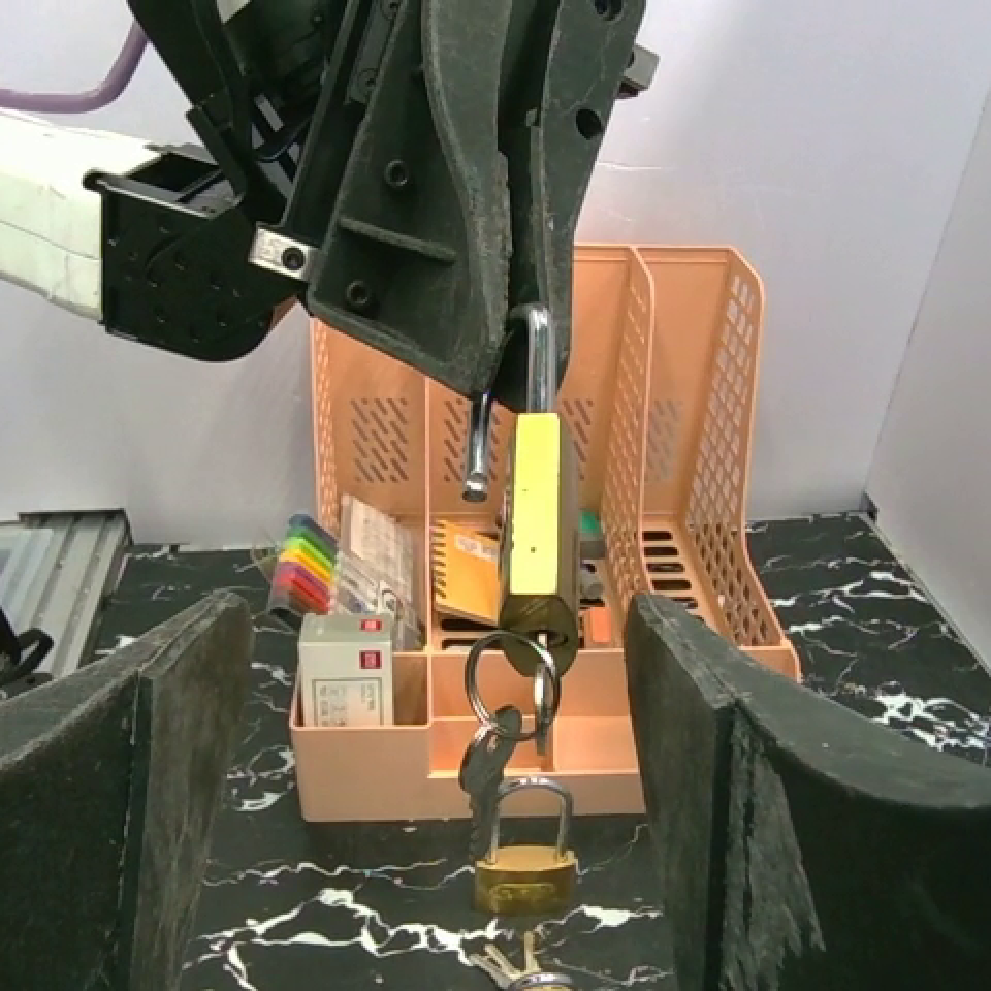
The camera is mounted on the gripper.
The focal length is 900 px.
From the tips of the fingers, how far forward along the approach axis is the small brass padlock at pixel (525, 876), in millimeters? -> 81
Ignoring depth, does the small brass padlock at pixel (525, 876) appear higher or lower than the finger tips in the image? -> lower
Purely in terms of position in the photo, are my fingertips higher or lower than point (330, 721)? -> higher
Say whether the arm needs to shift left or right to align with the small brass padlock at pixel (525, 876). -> right
